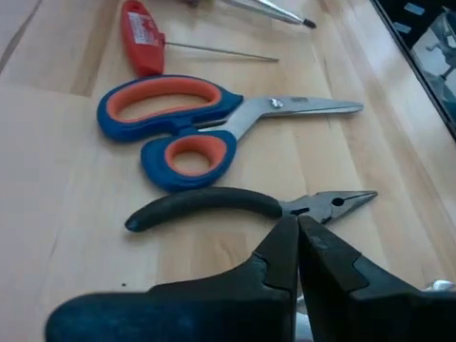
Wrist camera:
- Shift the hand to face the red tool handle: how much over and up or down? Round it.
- left 4 inches; up 3 inches
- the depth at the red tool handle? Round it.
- roughly 8 inches
